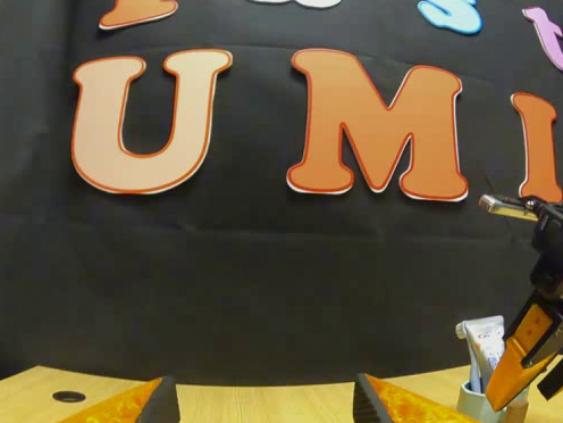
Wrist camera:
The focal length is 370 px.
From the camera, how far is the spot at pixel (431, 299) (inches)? Around 27.8 inches.
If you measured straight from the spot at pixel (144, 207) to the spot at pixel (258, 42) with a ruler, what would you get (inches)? Estimated: 17.4 inches.
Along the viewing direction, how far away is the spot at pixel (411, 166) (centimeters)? It's about 69.4 centimeters away.
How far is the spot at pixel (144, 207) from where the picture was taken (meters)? Close to 0.641 meters.
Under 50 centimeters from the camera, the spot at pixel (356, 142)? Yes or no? No
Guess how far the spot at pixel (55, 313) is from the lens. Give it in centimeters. The camera is 61.3 centimeters from the spot at pixel (55, 313).
